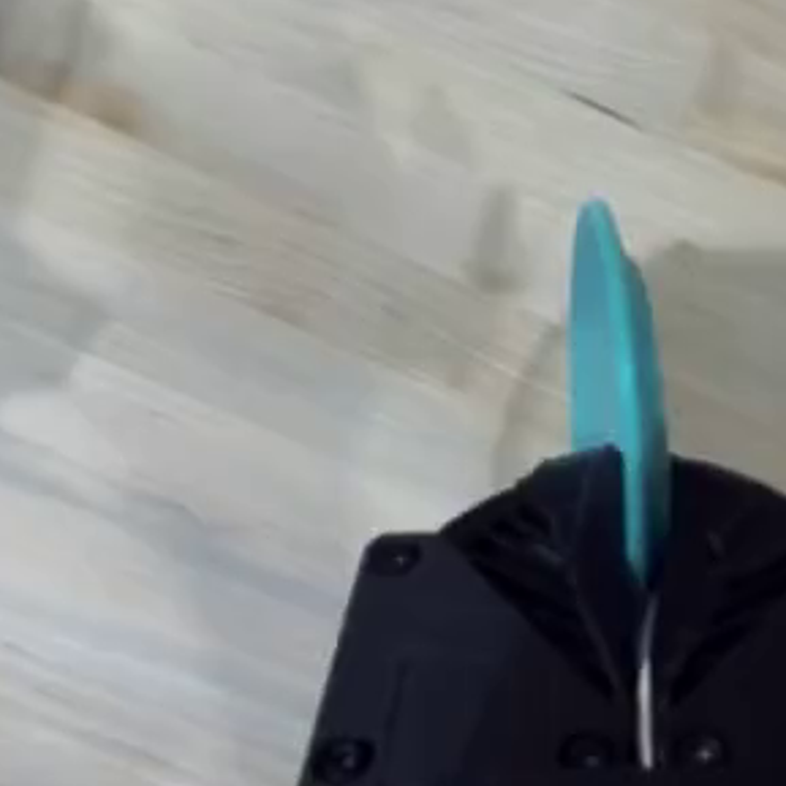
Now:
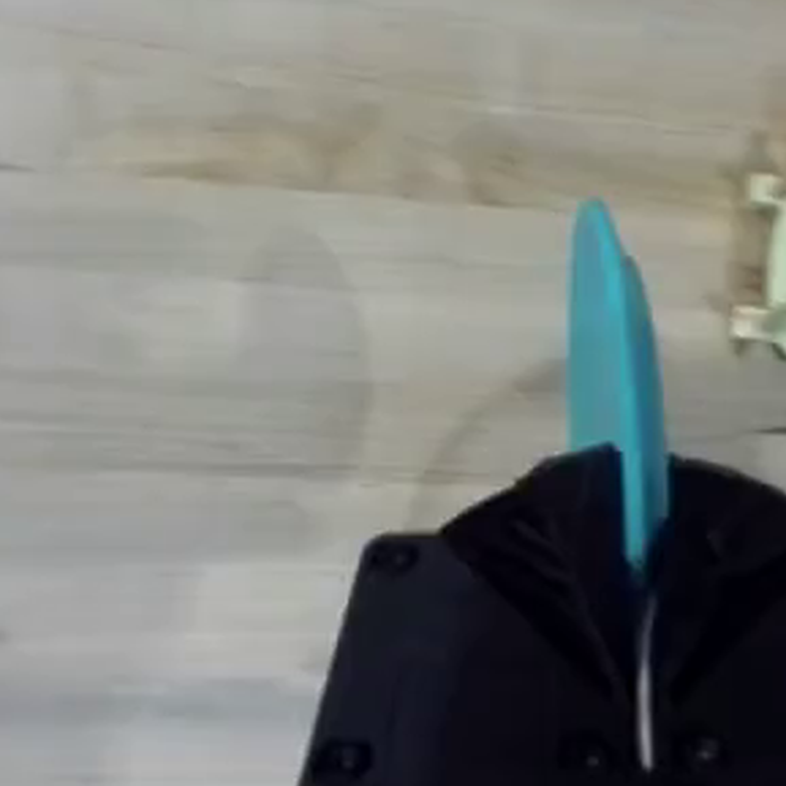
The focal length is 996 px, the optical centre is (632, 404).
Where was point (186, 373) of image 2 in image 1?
[711, 389]
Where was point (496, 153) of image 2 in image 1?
out of view
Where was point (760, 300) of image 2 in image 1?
out of view
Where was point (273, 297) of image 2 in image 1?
out of view
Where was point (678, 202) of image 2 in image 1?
out of view
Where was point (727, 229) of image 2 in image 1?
out of view
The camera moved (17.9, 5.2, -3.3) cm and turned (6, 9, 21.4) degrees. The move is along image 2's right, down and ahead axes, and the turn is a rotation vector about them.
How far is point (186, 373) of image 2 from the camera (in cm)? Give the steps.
Match in image 1: (711, 389)
Lens distortion: small
With the camera's turn undone = (711, 389) rotated by (-6, -9, -21.4) degrees = (566, 492)
Parallax in x = 566 - 186 = 380 px
Pixels from centre = 566 - 632 = -66 px
Depth = (focal length * move right - pixels from centre * move ahead) / parallax = (996 * 17.9 - (-66) * (-3.3)) / 380 = (17828.4 - 217.8) / 380 = 17610.6 / 380 = 46.3 cm
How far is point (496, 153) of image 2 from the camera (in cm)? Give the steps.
Match in image 1: out of view, so can't triangulate
Estimated depth: about 49.1 cm
